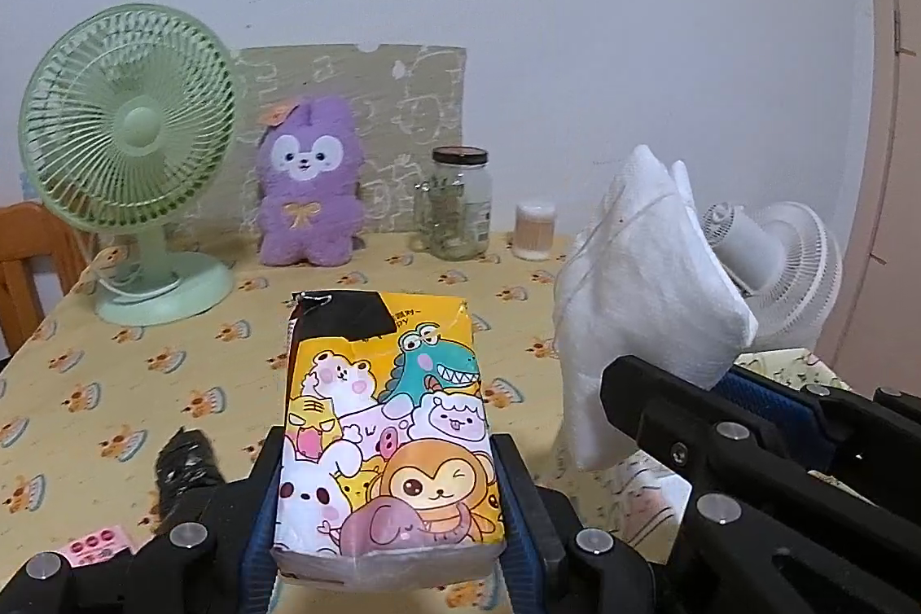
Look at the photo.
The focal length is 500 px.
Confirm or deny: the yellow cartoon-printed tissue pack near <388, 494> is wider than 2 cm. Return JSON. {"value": true}
